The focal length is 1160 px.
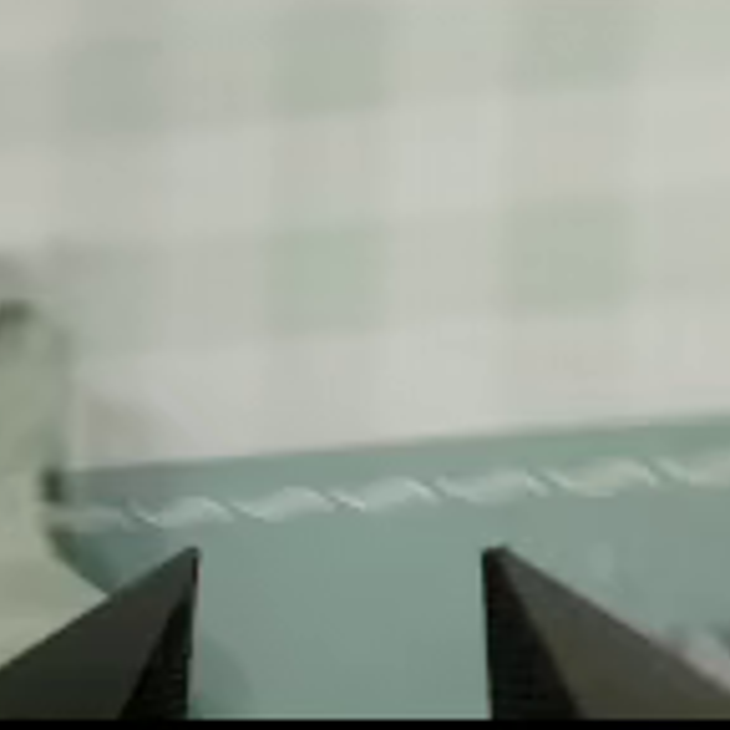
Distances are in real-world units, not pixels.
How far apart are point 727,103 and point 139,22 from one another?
215 millimetres

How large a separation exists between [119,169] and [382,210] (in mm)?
102

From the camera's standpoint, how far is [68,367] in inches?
17.22

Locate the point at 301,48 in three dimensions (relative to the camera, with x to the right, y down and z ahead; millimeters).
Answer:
(-23, -116, 424)

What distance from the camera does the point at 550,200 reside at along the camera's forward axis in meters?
0.406

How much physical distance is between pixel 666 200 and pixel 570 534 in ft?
0.392

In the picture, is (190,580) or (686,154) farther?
(686,154)

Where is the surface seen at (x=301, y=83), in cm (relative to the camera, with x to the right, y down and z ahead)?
(-2.3, -10.3, 42.4)

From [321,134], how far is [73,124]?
97 mm

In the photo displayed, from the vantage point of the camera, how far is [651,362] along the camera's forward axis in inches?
15.65

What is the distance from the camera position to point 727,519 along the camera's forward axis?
0.398 meters

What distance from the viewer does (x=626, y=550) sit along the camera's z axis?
0.403 metres

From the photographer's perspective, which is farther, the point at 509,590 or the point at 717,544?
the point at 717,544

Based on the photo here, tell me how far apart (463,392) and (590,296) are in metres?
0.055

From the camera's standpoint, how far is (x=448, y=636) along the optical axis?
41.0 cm

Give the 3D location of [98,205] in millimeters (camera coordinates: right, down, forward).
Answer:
(-101, -61, 436)

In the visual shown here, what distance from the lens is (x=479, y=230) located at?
411mm

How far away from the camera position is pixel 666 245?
396 millimetres

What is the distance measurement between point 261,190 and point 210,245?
28 millimetres

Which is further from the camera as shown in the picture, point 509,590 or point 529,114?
point 529,114

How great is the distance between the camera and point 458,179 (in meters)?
0.413
